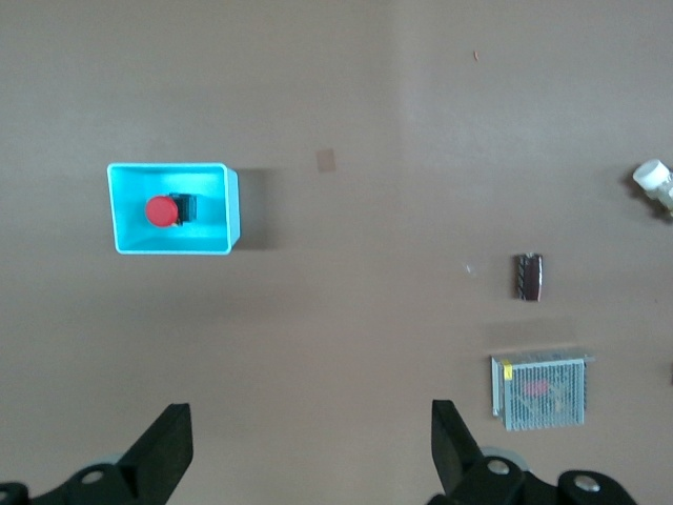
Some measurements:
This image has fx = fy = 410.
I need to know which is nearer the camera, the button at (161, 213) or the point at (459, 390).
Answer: button at (161, 213)
